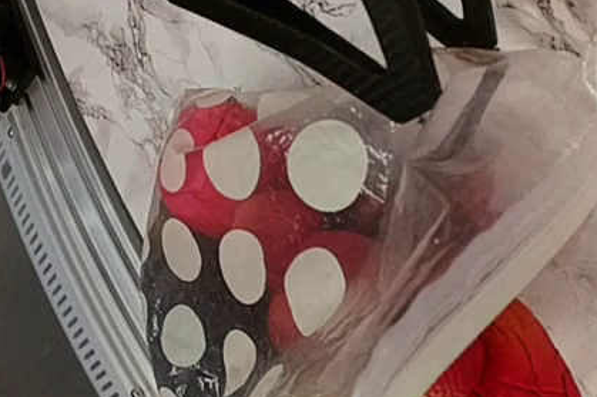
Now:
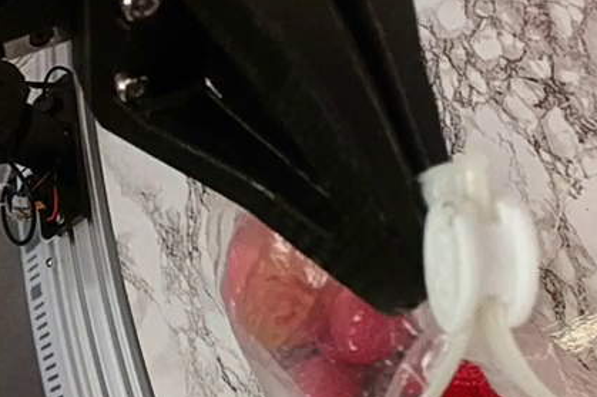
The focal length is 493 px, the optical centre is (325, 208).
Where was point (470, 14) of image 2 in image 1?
out of view
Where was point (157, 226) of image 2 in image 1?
[104, 49]
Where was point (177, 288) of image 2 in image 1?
[134, 100]
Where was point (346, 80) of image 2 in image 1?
moved
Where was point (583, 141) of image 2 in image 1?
out of view
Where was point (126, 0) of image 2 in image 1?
moved
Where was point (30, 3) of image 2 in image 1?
moved
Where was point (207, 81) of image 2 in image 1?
moved
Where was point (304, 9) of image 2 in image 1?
moved
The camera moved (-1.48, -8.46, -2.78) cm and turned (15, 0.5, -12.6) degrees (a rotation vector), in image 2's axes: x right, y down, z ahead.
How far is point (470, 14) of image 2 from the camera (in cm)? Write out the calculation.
Same point in image 1: out of view, so can't triangulate
Depth by eye ≈ 37.0 cm
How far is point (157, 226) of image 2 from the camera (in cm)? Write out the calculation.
Same point in image 1: (104, 49)
Lens distortion: too large to triangulate
Depth by eye ≈ 41.3 cm
